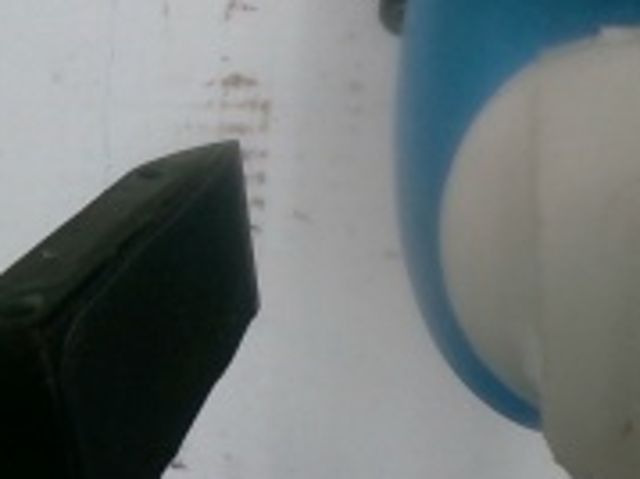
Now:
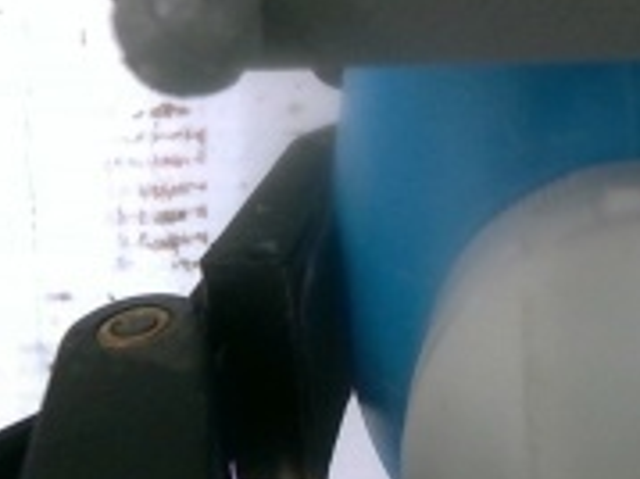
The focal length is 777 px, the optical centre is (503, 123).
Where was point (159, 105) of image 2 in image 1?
[229, 75]
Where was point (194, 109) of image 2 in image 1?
[262, 81]
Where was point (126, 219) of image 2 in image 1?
hidden
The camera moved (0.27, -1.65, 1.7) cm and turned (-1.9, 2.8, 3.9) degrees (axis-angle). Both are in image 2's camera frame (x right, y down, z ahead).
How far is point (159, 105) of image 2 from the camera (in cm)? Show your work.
Match in image 1: (229, 75)
Lens distortion: small
Corrected for the turn = (229, 75) rotated by (1.9, -2.8, -3.9) degrees = (181, 68)
Disparity in y = 68 - 105 = -37 px
Pixels from centre = 68 - 123 = -55 px
Depth = (focal length × move down - pixels from centre × move ahead) / disparity = (777 × (-1.65) - (-55) × 1.7) / (-37) = (-1282.05 - (-93.5)) / (-37) = -1188.55 / (-37) = 32.1 cm
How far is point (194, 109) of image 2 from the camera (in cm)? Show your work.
Match in image 1: (262, 81)
Lens distortion: small
Corrected for the turn = (262, 81) rotated by (1.9, -2.8, -3.9) degrees = (216, 72)
Disparity in y = 72 - 109 = -37 px
Pixels from centre = 72 - 123 = -51 px
Depth = (focal length × move down - pixels from centre × move ahead) / disparity = (777 × (-1.65) - (-51) × 1.7) / (-37) = (-1282.05 - (-86.7)) / (-37) = -1195.35 / (-37) = 32.3 cm
